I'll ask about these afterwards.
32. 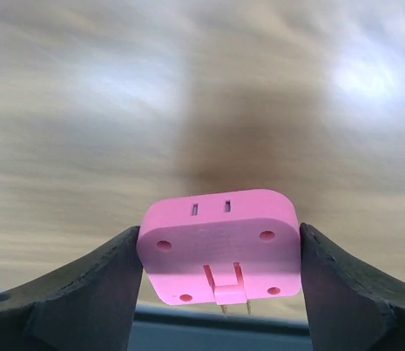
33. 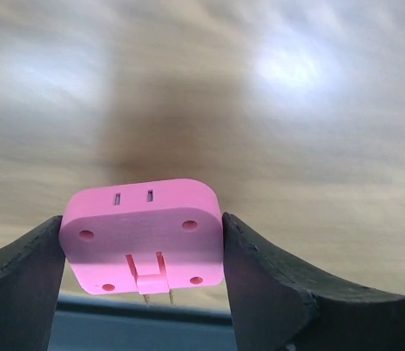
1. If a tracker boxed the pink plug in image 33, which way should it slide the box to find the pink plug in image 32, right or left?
right
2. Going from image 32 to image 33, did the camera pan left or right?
right
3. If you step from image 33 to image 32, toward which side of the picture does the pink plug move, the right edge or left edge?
right edge
